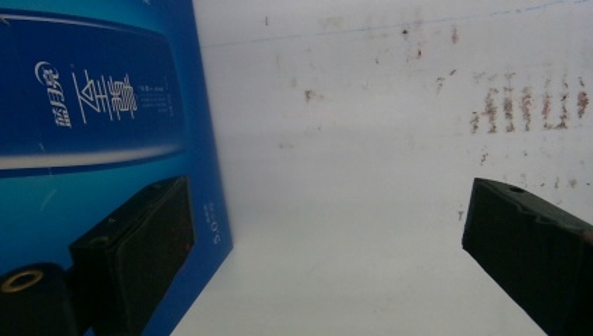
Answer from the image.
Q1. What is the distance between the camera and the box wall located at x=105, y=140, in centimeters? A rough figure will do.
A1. Estimated at 12 cm.

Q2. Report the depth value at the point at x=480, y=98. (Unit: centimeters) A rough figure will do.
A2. 21 cm.

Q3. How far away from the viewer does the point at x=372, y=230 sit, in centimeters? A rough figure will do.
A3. Its depth is about 24 cm.

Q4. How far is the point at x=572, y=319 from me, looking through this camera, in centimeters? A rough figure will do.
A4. It's about 6 cm away.

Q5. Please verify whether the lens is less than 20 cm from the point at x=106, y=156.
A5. Yep

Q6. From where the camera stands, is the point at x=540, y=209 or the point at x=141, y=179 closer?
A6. The point at x=540, y=209.

